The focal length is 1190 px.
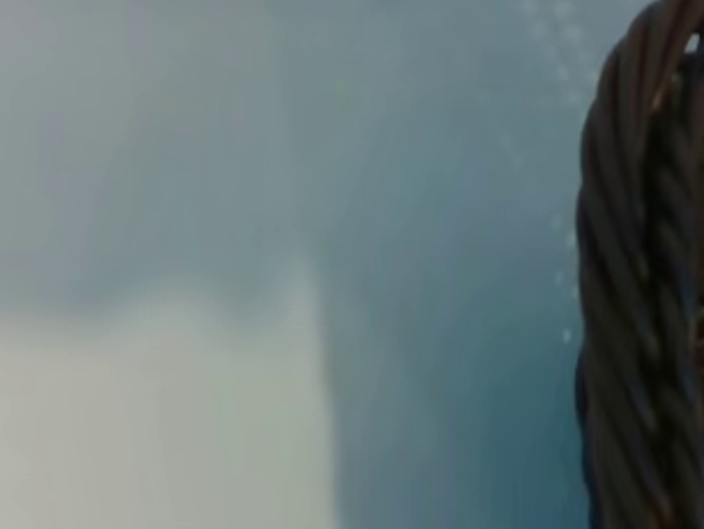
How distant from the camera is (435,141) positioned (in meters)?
0.285

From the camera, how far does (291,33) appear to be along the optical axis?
0.284m

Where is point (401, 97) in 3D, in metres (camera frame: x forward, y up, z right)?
(0.286, 0.039, 0.012)

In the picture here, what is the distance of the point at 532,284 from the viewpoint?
282mm

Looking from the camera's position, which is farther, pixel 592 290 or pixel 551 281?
pixel 551 281

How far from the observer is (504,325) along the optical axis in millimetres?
280

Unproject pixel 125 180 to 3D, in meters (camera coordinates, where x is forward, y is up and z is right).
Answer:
(0.272, 0.018, -0.049)

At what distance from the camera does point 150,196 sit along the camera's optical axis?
27.2cm

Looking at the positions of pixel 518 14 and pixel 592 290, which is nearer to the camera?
pixel 592 290

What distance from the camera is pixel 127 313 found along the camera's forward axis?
267mm

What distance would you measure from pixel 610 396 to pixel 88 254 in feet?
0.425

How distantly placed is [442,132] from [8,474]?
123 millimetres

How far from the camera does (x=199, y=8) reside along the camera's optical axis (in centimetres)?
28.2

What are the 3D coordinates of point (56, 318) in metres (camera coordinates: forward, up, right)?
(0.264, -0.012, -0.062)

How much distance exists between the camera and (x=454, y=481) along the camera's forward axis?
27.1 cm

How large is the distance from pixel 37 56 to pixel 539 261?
121 mm

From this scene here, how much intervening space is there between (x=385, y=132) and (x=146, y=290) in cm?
6.6

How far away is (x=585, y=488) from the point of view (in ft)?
0.901

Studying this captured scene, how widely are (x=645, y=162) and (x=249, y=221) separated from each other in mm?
113

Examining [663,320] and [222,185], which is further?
[222,185]

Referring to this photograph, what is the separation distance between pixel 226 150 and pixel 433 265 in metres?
0.054
